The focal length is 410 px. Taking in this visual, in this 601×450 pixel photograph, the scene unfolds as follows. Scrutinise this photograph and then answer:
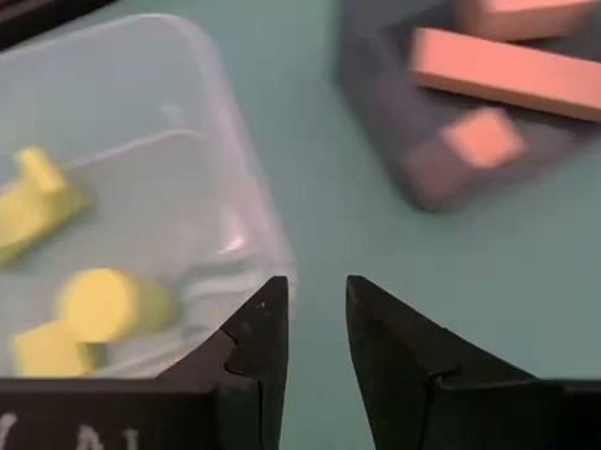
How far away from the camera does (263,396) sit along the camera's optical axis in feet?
0.199

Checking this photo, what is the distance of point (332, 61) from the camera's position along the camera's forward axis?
0.858 ft

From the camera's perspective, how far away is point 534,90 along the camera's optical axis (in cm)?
23.7

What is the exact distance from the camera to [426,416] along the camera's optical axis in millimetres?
61

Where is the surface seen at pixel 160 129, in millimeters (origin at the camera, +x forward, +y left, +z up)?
(244, 86, 59)

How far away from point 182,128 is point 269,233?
0.085 meters

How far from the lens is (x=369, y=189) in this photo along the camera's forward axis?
0.243 meters

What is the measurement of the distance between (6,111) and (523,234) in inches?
12.62

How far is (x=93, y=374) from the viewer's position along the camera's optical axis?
0.198 m

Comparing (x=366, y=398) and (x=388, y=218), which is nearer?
(x=366, y=398)

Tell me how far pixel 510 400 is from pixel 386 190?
8.14 inches

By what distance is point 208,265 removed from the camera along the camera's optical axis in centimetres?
22.6

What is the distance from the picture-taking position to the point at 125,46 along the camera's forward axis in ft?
0.837

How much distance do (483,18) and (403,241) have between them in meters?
0.143

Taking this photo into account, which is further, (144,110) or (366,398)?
(144,110)

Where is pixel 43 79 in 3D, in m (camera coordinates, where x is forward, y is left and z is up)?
(0.246, 0.162, 0.092)

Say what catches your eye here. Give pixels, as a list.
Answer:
- clear bin (239,188)
